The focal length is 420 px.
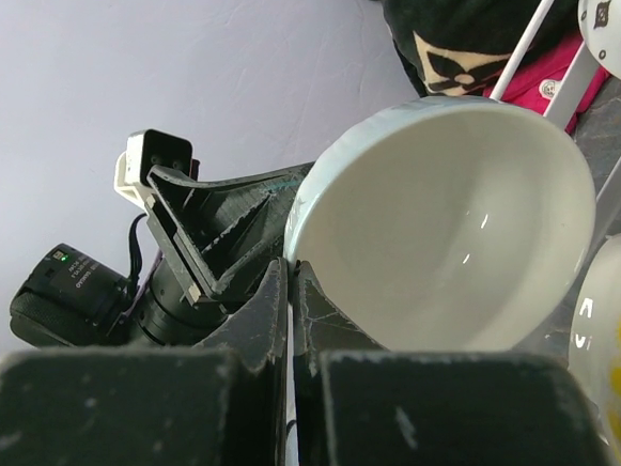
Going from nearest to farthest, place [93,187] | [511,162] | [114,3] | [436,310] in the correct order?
[511,162] → [436,310] → [114,3] → [93,187]

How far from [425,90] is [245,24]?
0.272 m

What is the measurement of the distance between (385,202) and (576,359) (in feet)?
0.256

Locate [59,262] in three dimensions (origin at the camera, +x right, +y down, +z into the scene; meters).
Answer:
(-0.163, 0.019, 0.264)

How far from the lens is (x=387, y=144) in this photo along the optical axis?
0.137 meters

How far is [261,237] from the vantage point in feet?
0.702

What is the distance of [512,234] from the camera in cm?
16.9

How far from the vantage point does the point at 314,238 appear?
150 mm

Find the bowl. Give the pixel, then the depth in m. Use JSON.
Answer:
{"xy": [447, 228], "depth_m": 0.174}

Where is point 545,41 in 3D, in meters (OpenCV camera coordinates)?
(0.221, -0.181, 0.394)

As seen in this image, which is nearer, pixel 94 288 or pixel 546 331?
pixel 94 288

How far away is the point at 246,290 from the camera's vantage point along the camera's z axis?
8.54 inches

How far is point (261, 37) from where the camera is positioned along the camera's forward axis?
1.928ft

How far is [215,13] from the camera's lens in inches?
22.55

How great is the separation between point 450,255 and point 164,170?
0.563 ft

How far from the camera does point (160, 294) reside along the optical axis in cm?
25.8

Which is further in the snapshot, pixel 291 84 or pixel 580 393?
pixel 291 84

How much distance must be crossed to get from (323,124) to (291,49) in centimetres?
11.5
